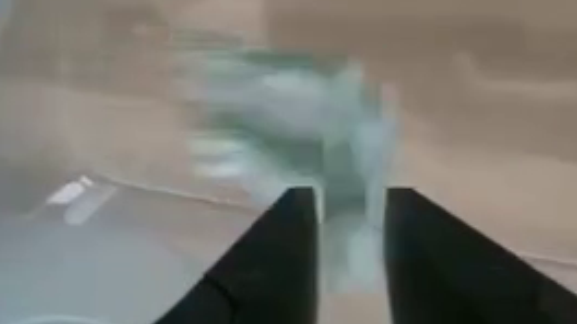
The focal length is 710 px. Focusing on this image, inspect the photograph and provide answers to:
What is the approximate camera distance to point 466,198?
7.45 inches

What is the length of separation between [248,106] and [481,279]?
0.126 meters

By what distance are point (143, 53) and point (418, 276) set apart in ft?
0.441

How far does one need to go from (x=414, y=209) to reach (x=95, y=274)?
0.148m

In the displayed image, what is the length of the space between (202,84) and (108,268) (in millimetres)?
67

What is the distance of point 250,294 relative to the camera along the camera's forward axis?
0.236 ft

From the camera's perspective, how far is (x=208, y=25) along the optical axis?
0.193 metres

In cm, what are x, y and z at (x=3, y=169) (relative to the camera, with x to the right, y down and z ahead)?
(-9.2, 0.2, 22.8)

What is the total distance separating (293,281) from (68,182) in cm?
16.4

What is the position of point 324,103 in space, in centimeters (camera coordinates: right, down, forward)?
(0.9, -1.5, 18.5)

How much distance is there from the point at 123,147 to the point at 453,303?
156mm

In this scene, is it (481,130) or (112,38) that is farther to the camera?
(112,38)

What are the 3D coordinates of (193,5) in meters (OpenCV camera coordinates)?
(-0.026, -0.043, 0.192)

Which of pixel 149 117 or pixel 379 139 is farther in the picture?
pixel 149 117

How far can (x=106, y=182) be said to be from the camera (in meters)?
0.223

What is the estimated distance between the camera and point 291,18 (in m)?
0.185

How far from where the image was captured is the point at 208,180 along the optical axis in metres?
0.211

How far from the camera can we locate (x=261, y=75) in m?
0.192

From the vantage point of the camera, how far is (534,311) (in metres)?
0.068

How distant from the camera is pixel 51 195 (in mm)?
229
